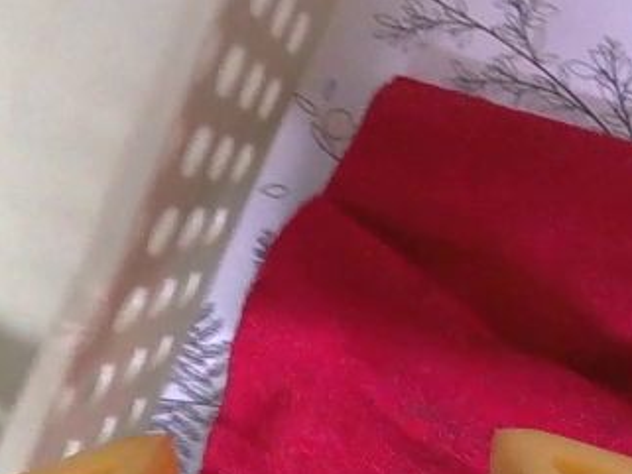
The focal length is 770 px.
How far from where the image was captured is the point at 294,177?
0.183 meters

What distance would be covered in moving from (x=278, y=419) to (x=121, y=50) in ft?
0.327

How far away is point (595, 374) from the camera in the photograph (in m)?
0.158

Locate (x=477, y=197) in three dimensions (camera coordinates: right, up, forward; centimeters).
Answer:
(3.5, 0.9, 16.4)

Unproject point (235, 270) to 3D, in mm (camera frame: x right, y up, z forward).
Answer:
(-19, -8, 186)

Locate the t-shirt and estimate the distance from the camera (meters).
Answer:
[569, 284], 0.158 meters

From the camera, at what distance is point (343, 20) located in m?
0.180

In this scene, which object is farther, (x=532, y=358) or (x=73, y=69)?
(x=73, y=69)

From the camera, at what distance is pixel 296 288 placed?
0.166 meters

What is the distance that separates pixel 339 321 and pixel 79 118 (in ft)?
0.287

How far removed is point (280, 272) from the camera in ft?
0.553

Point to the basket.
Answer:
[215, 146]

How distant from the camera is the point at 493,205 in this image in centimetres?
16.3

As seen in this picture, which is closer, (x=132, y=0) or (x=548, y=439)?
(x=548, y=439)

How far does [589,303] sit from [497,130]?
4.1cm

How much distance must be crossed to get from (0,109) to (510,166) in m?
0.131

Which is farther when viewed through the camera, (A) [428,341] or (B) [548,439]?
(A) [428,341]

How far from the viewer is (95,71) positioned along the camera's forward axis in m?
0.194

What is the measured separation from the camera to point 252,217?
7.28 inches
